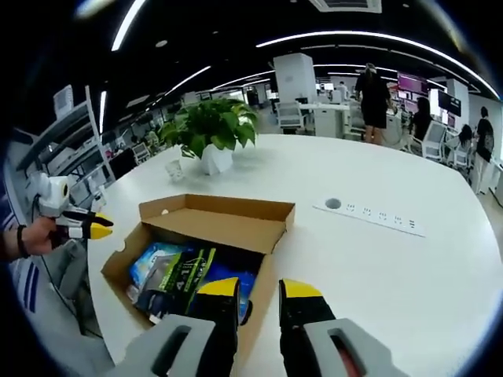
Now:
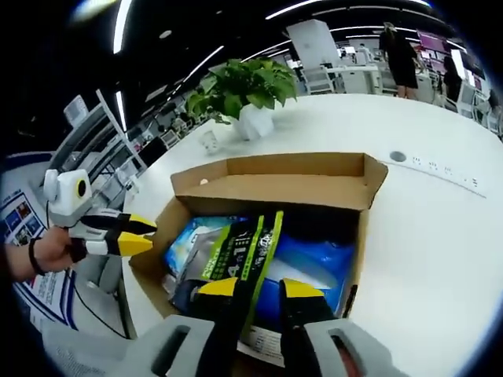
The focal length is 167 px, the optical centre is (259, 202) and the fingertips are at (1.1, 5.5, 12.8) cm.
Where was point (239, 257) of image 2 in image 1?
[184, 276]
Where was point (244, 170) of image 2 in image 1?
[198, 206]
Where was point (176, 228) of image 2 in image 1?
[140, 248]
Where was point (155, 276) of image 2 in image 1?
[121, 285]
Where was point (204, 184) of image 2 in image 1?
[165, 215]
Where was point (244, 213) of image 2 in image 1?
[191, 245]
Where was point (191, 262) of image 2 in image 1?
[151, 277]
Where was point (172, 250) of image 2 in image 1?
[136, 266]
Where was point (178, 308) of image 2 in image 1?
[140, 310]
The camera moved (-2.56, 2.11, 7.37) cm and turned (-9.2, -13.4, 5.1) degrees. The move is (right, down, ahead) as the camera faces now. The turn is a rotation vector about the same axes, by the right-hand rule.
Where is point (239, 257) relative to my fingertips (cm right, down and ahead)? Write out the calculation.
Match in image 1: (184, 276)
Lens distortion: too large to triangulate
Depth by eye ~ 15.4 cm
Right of the camera ~ -1.9 cm
Down from the camera ~ 5.3 cm
Offset = (right, down, depth) - fingertips = (-1.9, 5.3, 15.4) - (1.1, 5.5, 12.8) = (-3.0, -0.2, 2.6) cm
Between the fingers? no
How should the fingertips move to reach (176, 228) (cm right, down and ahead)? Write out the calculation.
Match in image 1: (140, 248)
Lens distortion: too large to triangulate
Depth by eye ~ 27.6 cm
Right of the camera ~ -15.1 cm
Down from the camera ~ 4.8 cm
Offset = (right, down, depth) - fingertips = (-15.1, 4.8, 27.6) - (1.1, 5.5, 12.8) = (-16.2, -0.7, 14.8) cm
Between the fingers? no
